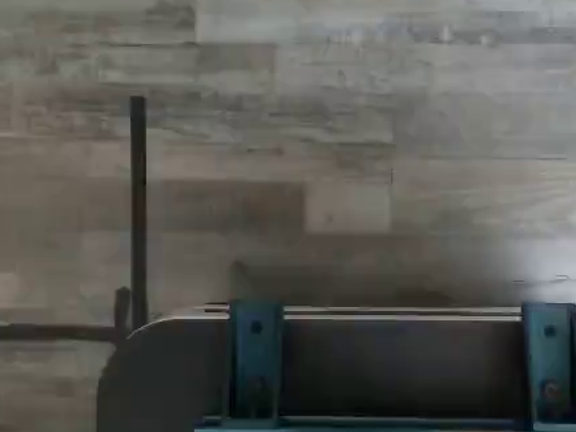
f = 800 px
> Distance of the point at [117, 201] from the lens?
About 101.3 cm.
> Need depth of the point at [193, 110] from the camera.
About 100.3 cm.
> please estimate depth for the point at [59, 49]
About 101.8 cm.
